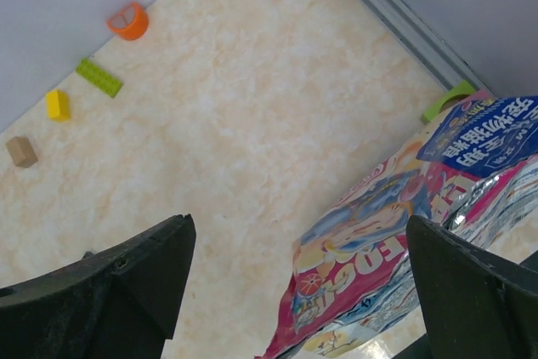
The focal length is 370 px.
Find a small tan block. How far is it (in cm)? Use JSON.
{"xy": [19, 146], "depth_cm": 63.9}
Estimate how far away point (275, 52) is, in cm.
60.0
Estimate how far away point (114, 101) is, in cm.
64.5
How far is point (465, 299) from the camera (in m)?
0.094
